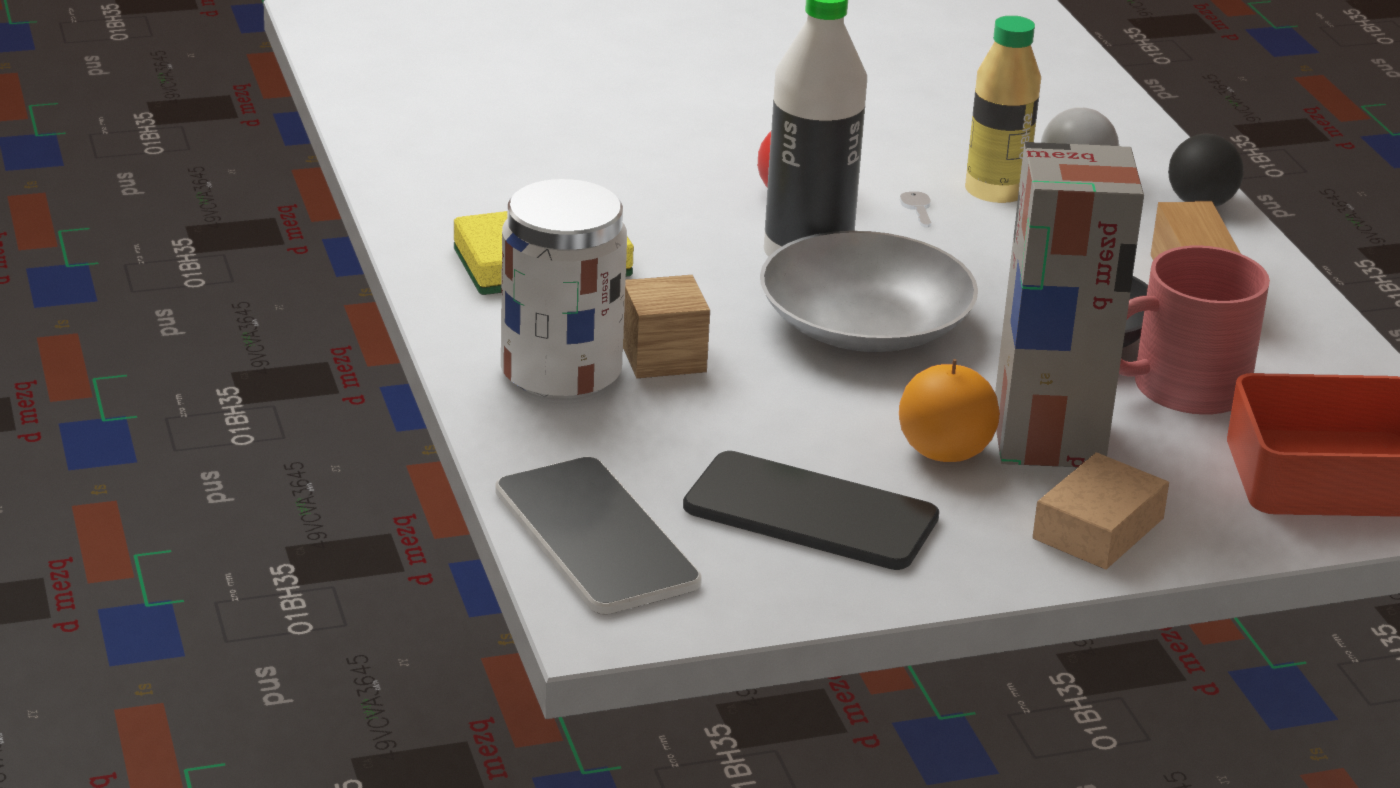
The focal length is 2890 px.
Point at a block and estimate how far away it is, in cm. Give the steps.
Location: (666, 326)
Endpoints: (662, 277), (670, 375)
Apparent size = √((670 - 662)² + (375 - 277)²) = 98 px
True size ≈ 6.7 cm
Distance from the camera = focal length · true size / apparent size = 2890 · 6.7 / 98 = 197.6 cm
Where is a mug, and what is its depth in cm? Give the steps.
Location: (1198, 328)
Endpoints: (1179, 410), (1207, 246)
Apparent size = √((1207 - 1179)² + (410 - 246)²) = 166 px
True size ≈ 11.7 cm
Distance from the camera = focal length · true size / apparent size = 2890 · 11.7 / 166 = 203.7 cm
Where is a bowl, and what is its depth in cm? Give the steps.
Location: (868, 289)
Endpoints: (764, 291), (977, 291)
Apparent size = 977 - 764 = 213 px
True size ≈ 14.9 cm
Distance from the camera = focal length · true size / apparent size = 2890 · 14.9 / 213 = 202.2 cm
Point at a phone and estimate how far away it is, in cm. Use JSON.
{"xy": [597, 535], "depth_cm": 178.3}
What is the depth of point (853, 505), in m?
1.825
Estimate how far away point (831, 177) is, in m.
2.062
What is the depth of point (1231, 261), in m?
1.973
